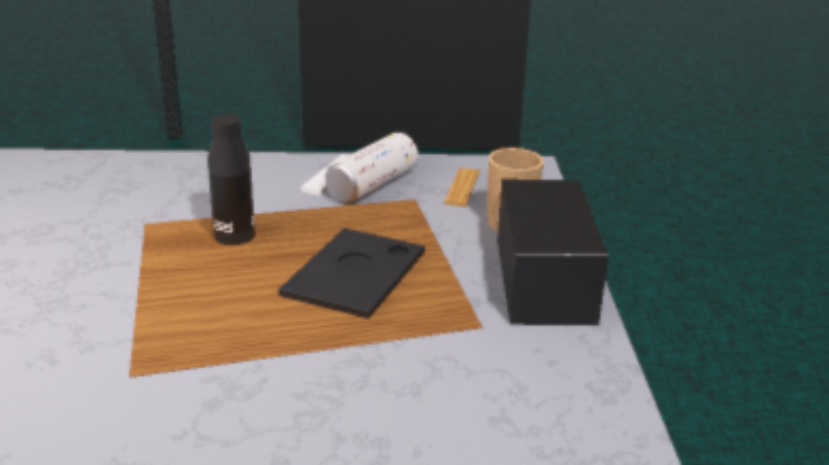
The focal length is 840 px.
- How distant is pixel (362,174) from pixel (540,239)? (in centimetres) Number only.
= 30
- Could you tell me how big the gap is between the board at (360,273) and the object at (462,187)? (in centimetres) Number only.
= 12
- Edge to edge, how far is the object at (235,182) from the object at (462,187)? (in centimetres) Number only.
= 23
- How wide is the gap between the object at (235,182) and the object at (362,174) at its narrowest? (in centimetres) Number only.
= 11
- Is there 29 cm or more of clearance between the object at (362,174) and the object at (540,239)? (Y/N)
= N
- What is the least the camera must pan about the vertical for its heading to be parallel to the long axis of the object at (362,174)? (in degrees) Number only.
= 35
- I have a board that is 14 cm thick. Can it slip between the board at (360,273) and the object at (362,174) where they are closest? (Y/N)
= N
